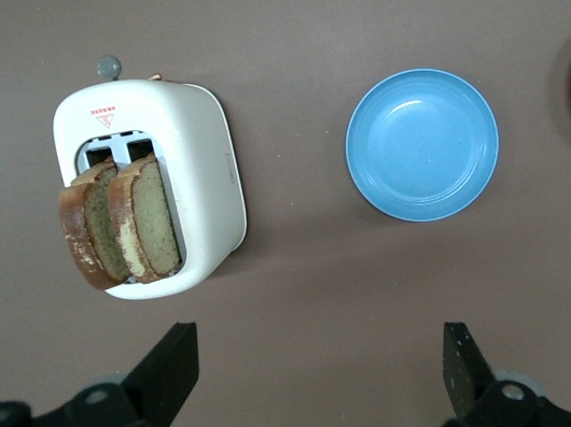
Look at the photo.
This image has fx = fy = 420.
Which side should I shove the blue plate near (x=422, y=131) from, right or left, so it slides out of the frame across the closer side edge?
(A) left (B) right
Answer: A
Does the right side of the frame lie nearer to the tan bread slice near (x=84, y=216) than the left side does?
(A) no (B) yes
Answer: A
